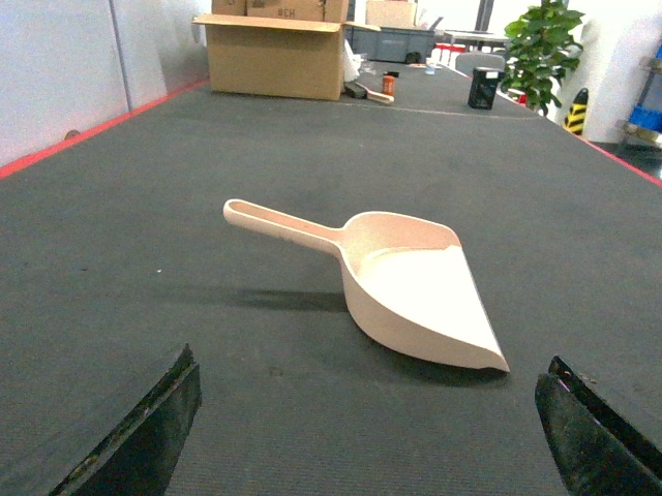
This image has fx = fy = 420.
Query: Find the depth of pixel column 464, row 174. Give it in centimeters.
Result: 88.0 centimeters
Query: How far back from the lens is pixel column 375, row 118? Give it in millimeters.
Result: 1271 millimeters
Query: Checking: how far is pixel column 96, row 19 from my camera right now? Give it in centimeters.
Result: 98.9 centimeters
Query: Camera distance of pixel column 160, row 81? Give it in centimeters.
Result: 135.2 centimeters
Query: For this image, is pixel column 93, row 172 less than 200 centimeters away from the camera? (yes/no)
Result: yes
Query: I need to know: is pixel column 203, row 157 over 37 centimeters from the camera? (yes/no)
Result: yes
